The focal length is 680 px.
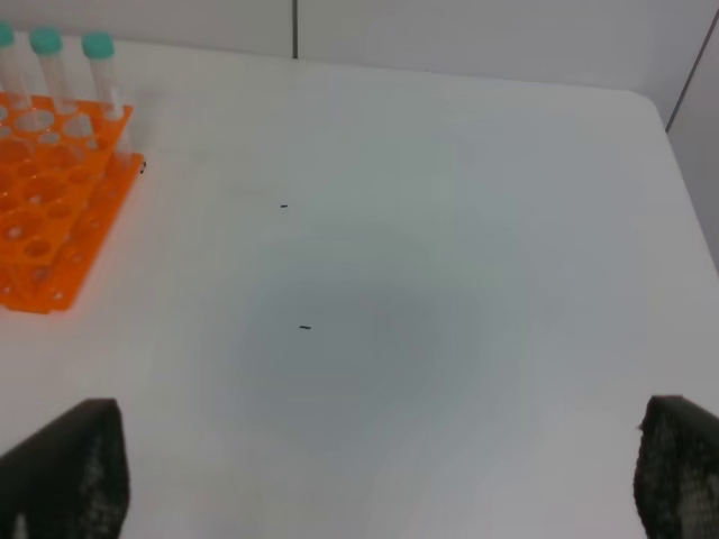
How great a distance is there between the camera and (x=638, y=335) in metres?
0.494

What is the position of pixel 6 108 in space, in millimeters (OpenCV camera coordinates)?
(-277, -126, 538)

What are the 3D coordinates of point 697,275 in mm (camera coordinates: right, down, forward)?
(260, 4, 537)

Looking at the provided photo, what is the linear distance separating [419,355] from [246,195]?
0.673 feet

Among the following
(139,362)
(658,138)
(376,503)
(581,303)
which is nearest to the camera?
(376,503)

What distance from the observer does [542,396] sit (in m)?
0.454

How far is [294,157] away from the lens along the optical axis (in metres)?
0.604

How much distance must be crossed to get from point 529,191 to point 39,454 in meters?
0.538

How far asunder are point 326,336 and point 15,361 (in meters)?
0.202

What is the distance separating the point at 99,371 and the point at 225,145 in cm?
24.5

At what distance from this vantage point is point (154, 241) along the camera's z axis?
525mm

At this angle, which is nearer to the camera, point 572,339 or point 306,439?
point 306,439

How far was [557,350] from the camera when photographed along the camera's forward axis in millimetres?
480

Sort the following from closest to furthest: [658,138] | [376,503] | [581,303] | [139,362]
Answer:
[376,503], [139,362], [581,303], [658,138]

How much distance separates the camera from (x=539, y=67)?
0.705m

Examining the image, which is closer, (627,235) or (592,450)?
(592,450)

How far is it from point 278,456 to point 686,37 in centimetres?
56.4

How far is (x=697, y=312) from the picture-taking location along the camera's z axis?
0.512 meters

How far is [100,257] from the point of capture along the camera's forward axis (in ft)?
1.674

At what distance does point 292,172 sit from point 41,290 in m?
0.221

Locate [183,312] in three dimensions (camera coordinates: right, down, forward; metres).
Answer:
(-0.125, 0.030, 0.481)

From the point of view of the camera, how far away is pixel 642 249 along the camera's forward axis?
55.4 centimetres

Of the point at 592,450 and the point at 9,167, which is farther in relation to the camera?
the point at 9,167
